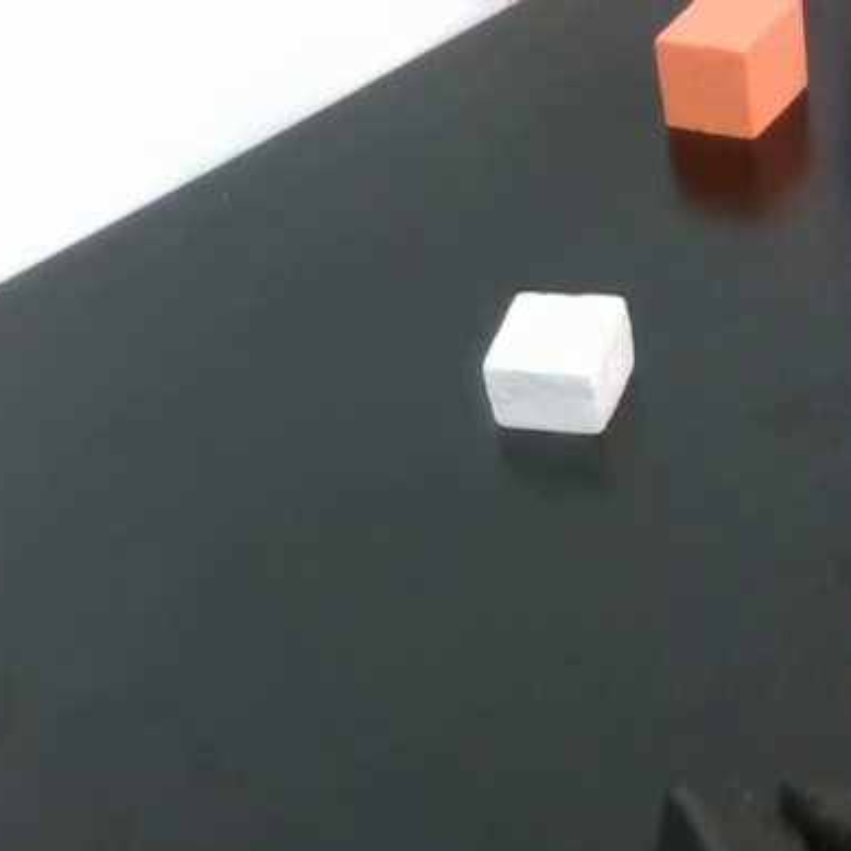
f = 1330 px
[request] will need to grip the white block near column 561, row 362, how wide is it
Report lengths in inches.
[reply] It's about 1.8 in across.
